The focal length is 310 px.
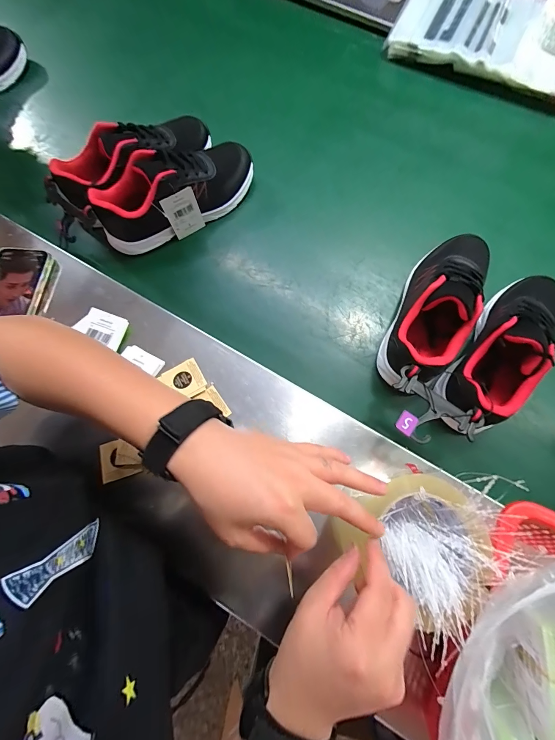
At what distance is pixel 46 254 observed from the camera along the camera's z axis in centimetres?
44.1

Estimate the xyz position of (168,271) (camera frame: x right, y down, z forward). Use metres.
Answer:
(-0.164, -0.153, 0.469)

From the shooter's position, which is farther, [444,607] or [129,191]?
[129,191]

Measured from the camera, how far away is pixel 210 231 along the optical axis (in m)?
0.489

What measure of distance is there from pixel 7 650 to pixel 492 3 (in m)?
1.139

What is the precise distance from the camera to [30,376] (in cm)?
25.4

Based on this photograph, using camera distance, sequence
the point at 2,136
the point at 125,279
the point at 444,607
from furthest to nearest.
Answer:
the point at 2,136 → the point at 125,279 → the point at 444,607

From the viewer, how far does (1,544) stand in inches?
8.50

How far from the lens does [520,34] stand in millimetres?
534

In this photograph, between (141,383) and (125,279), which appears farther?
(125,279)

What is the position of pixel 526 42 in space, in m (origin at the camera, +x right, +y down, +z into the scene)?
(0.490, -0.646, 0.529)

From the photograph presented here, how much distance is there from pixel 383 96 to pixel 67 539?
0.839 metres

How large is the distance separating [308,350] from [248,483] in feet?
0.876

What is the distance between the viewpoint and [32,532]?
9.28 inches

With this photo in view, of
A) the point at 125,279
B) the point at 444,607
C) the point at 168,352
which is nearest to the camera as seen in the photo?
the point at 444,607

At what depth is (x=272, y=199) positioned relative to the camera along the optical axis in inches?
19.89

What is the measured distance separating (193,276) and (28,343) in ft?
0.824

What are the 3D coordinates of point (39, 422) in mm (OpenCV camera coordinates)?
(-298, 62, 413)

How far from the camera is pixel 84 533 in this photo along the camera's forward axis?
0.269 metres

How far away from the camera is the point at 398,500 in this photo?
0.265 m

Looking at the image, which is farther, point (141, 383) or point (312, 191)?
point (312, 191)

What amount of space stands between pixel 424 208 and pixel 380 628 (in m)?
0.586

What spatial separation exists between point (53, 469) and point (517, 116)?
94.0 cm
